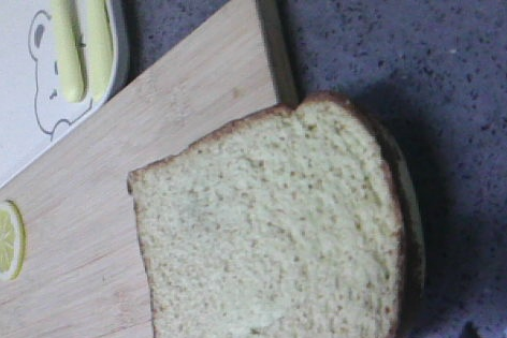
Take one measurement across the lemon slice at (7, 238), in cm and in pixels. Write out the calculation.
True span ≈ 5.9 cm
Edge pixels: (7, 201), (7, 280)
Span in the image = 280 − 201 = 79 px
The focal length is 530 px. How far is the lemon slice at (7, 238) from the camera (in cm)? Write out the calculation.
Distance from the camera = focal length × true span ÷ span in the image = 530 × 5.9 ÷ 79 = 39.6 cm
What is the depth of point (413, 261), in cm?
17.9
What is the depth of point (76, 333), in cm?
33.9
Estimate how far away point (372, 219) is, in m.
0.181
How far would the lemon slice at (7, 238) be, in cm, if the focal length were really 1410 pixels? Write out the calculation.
Distance from the camera = focal length × true span ÷ span in the image = 1410 × 5.9 ÷ 79 = 105.3 cm
